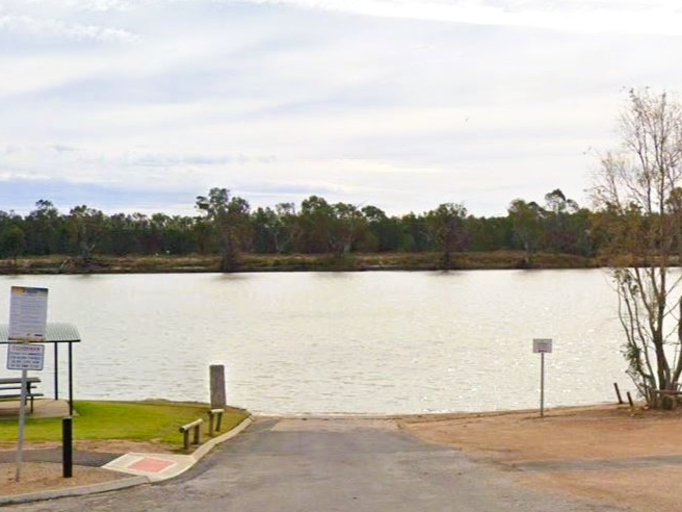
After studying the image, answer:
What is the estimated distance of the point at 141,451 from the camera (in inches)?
704

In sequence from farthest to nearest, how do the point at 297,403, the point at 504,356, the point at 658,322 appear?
the point at 504,356 → the point at 297,403 → the point at 658,322

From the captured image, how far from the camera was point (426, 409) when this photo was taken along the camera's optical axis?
3588 centimetres

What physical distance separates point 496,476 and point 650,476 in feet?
7.48

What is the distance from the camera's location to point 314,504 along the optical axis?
42.7 ft

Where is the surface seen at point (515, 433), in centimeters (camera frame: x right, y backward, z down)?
(400, -2396, 407)

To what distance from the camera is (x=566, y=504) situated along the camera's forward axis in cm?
1274

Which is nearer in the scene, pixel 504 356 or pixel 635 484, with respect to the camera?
pixel 635 484

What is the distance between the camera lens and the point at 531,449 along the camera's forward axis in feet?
64.9

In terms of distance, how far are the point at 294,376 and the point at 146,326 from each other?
29327 millimetres

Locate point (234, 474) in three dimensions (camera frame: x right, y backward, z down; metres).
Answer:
(-1.61, -15.99, 3.30)

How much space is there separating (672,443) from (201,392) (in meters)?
22.4

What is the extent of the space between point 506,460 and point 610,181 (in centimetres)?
1555

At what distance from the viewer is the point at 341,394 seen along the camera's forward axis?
1562 inches

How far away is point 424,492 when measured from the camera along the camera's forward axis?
1390cm

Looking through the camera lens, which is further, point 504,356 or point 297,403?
point 504,356

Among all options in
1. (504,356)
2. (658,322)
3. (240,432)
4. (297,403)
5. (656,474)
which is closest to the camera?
(656,474)

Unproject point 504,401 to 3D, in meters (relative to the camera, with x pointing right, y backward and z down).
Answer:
(6.00, -38.32, 5.32)

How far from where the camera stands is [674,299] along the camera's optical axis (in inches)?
2958

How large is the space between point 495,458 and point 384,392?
22.3m

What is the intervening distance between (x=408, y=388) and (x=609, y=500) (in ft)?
94.2

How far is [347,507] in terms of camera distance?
12756 mm

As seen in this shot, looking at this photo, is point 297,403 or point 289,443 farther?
point 297,403
